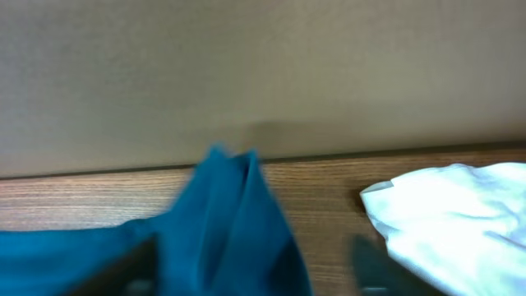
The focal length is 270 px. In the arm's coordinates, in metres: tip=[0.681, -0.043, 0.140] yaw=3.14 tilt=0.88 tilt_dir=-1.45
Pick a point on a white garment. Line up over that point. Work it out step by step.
White garment: at (446, 212)
Spot straight below the gripper: (285, 262)
Gap right in the image ~ 0.125 m
Gap up in the image ~ 0.033 m
Image right, in the arm's axes = (cos(yaw), sin(yaw)) = (cos(3.14), sin(3.14)) = (-1.000, 0.002)
Image up, in the arm's axes = (-sin(yaw), cos(yaw)) = (-0.002, -1.000)
Move = gap right * image right + gap up * image up = 0.125 * (-1.000, 0.002) + 0.033 * (-0.002, -1.000) = (-0.125, -0.033) m
New position = tip + move = (0.681, -0.043) + (-0.125, -0.033) = (0.556, -0.076) m
Length of the move = sqrt((-0.125)**2 + (-0.033)**2) = 0.129 m
Lined up before moving (within 0.02 m)? 0.129 >= 0.02, so no
